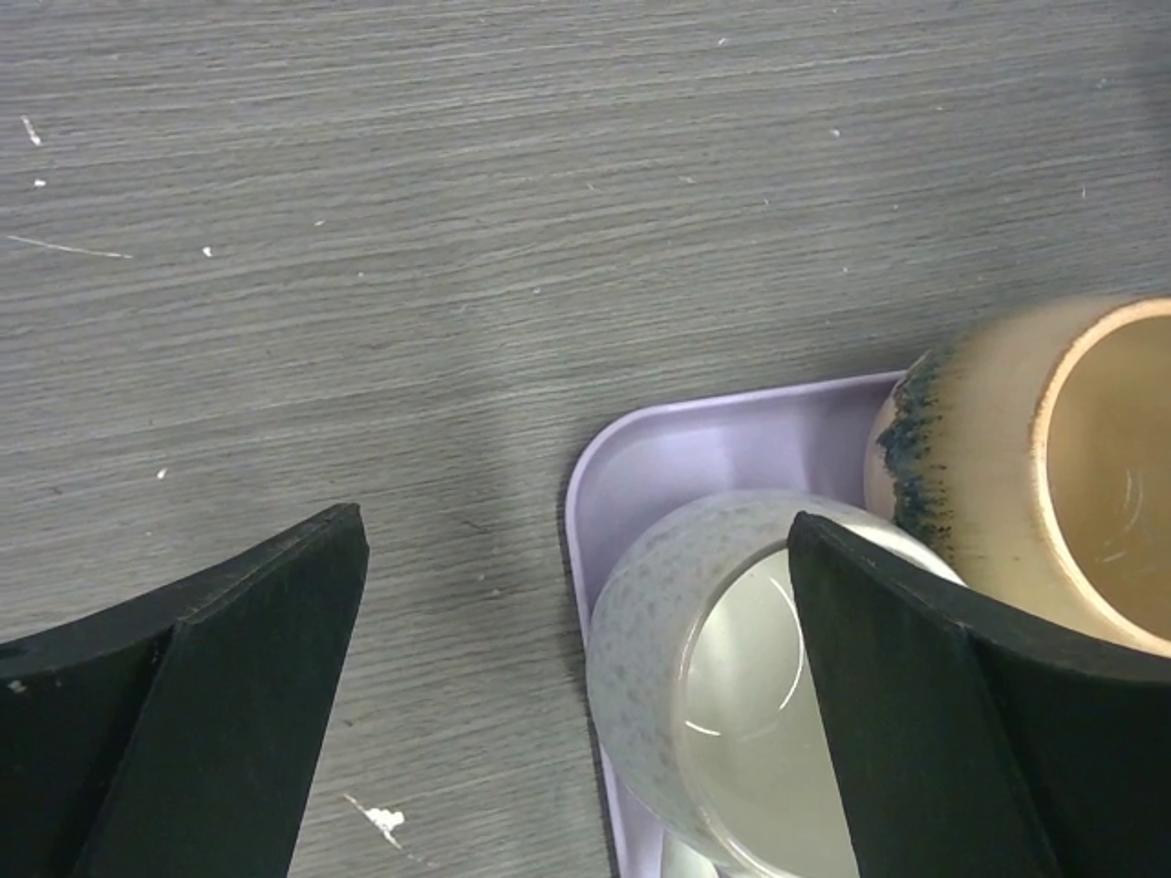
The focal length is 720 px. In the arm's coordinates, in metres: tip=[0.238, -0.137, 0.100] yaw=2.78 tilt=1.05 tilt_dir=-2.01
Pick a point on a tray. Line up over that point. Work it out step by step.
Tray: pixel (661, 458)
Going straight down, the gripper lands at: (539, 536)
Gap right in the image ≈ 0.040 m
Gap up in the image ≈ 0.027 m
Image right, in the arm's axes = (cos(yaw), sin(yaw)) = (cos(2.78), sin(2.78)) = (-0.935, 0.354)
Image up, in the arm's axes = (-sin(yaw), cos(yaw)) = (-0.354, -0.935)
Move = gap right * image right + gap up * image up = 0.040 * (-0.935, 0.354) + 0.027 * (-0.354, -0.935) = (-0.047, -0.011) m
Goal = tip + move = (0.238, -0.137) + (-0.047, -0.011) = (0.191, -0.148) m
Distance to move = sqrt((-0.047)^2 + (-0.011)^2) = 0.048 m
Already lined up (within 0.02 m)? 0.048 >= 0.02, so no
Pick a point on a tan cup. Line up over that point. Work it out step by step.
Tan cup: pixel (1021, 439)
Going straight down, the gripper lands at: (539, 536)
Gap right in the image ≈ 0.102 m
Gap up in the image ≈ 0.021 m
Image right, in the arm's axes = (cos(yaw), sin(yaw)) = (cos(2.78), sin(2.78)) = (-0.935, 0.354)
Image up, in the arm's axes = (-sin(yaw), cos(yaw)) = (-0.354, -0.935)
Move = gap right * image right + gap up * image up = 0.102 * (-0.935, 0.354) + 0.021 * (-0.354, -0.935) = (-0.103, 0.016) m
Goal = tip + move = (0.238, -0.137) + (-0.103, 0.016) = (0.135, -0.121) m
Distance to move = sqrt((-0.103)^2 + 0.016^2) = 0.104 m
Already lined up (within 0.02 m)? 0.104 >= 0.02, so no
